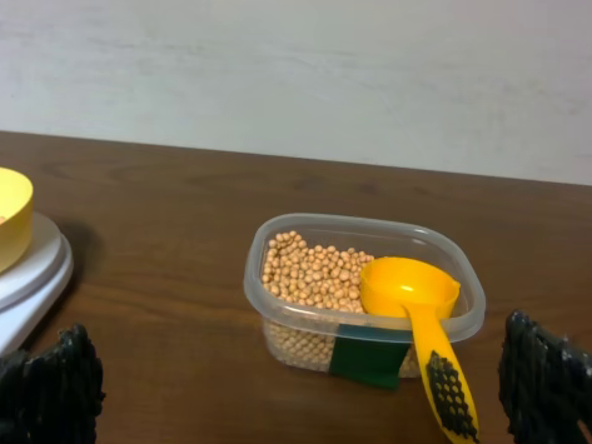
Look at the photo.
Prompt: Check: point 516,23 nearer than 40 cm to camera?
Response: No

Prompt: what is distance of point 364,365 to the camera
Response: 27.6 cm

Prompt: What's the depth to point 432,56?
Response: 55.6 cm

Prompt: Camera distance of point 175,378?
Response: 28.0 cm

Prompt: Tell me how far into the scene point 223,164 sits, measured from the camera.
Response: 58.2 cm

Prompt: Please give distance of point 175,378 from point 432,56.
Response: 51.1 cm

